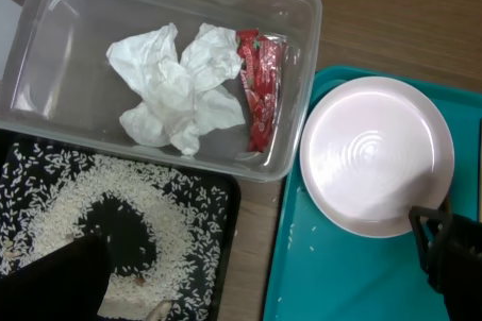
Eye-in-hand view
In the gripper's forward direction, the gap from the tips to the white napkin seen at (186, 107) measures 26.4 centimetres.
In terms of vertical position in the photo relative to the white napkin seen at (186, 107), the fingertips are further down.
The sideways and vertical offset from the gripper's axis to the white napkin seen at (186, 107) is 9.3 centimetres left and 6.5 centimetres down.
